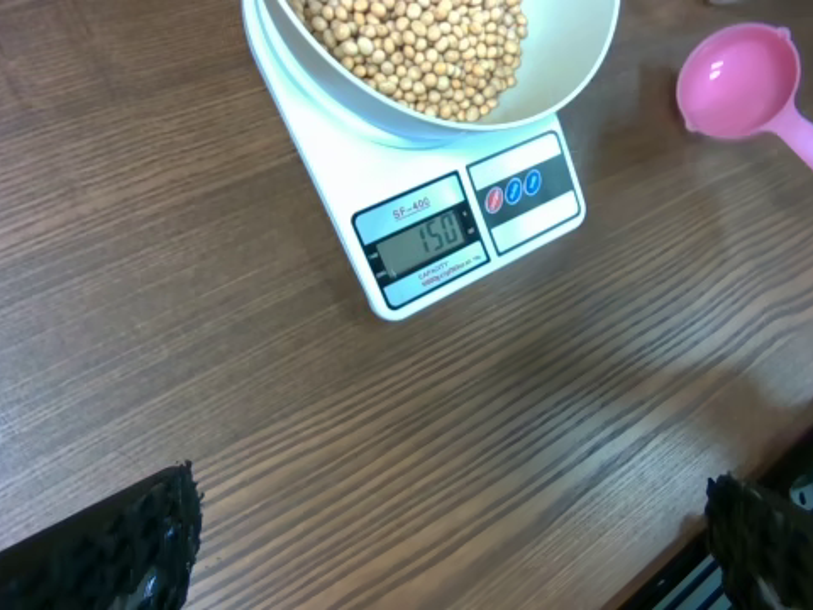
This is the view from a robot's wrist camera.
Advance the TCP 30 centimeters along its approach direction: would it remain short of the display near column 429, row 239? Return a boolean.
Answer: False
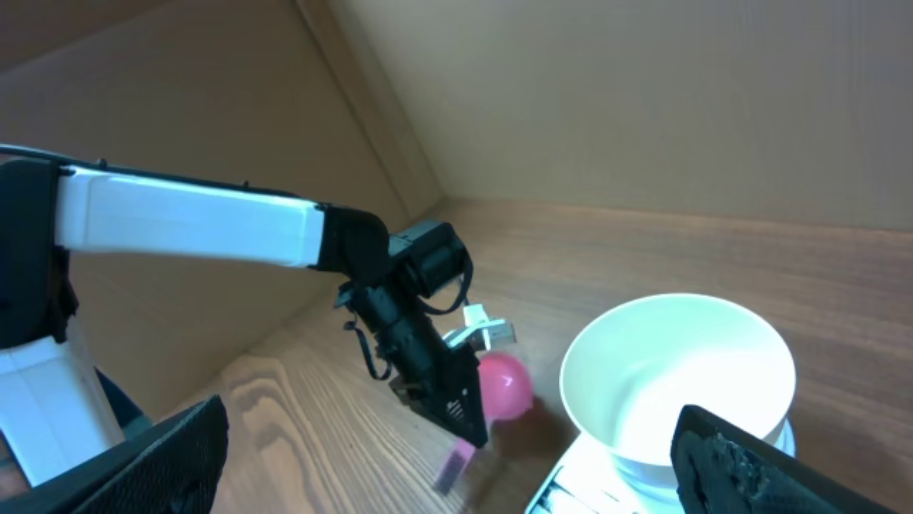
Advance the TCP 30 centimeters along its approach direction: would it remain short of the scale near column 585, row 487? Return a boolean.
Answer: False
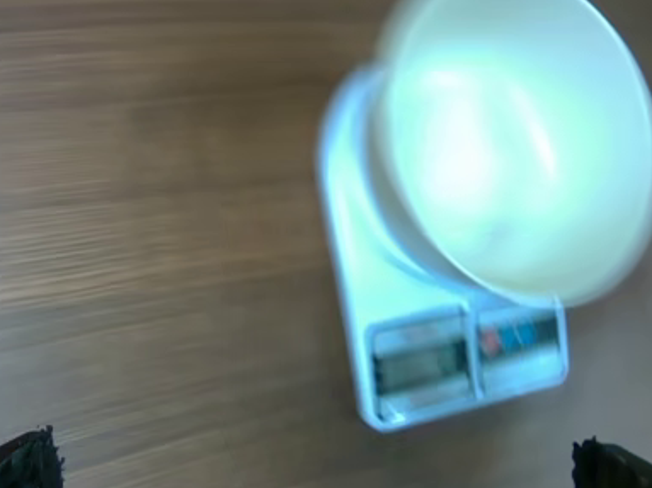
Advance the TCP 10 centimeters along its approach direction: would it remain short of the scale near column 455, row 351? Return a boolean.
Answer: True
